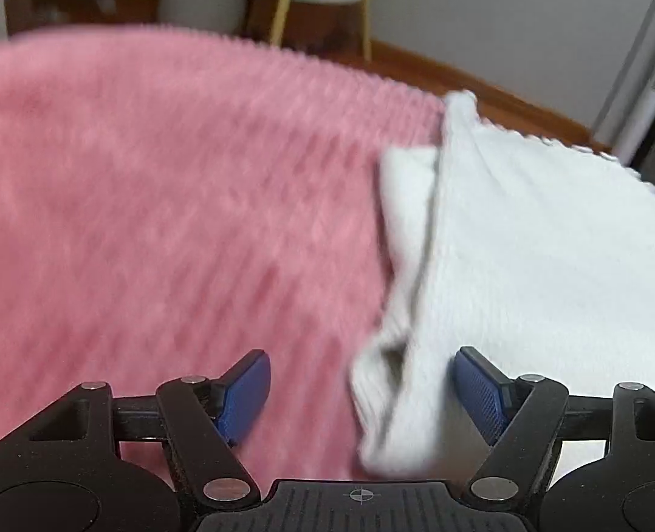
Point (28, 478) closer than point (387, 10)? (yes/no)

yes

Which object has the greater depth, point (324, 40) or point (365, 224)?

Point (324, 40) is the more distant one.

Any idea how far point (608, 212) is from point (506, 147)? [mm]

Roughly 89 mm in a straight line.

